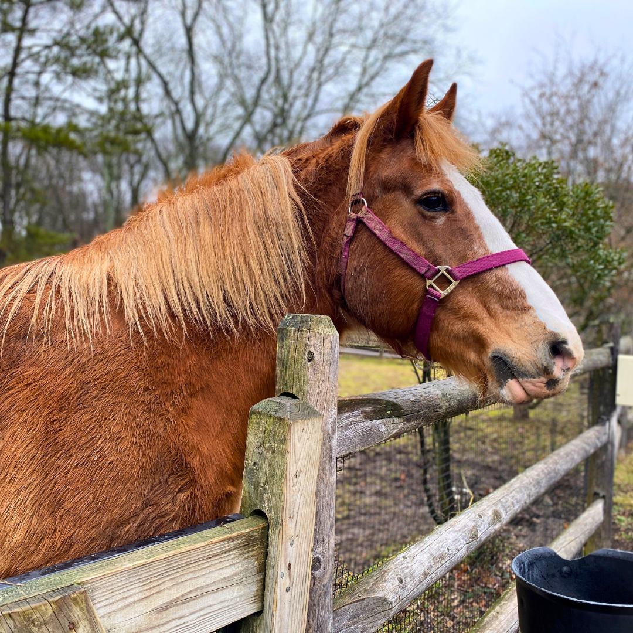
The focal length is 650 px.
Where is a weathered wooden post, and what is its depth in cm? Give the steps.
Location: (603, 454)
Edge pixels: (594, 549), (613, 323)
Span in pixels = √((613 - 594)² + (549 - 323)²) = 227 px
Real span ≈ 104.0 cm
Distance from the camera = focal length × real span / span in pixels = 650 × 104.0 / 227 = 297.8 cm
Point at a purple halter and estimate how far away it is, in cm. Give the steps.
Location: (421, 266)
Edge pixels: (343, 234), (531, 262)
Span in pixels = √((531 - 343)² + (262 - 234)²) = 190 px
Real span ≈ 41.1 cm
Distance from the camera = focal length × real span / span in pixels = 650 × 41.1 / 190 = 140.6 cm
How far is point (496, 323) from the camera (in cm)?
135.5
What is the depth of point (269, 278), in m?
1.396
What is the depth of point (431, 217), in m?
1.417
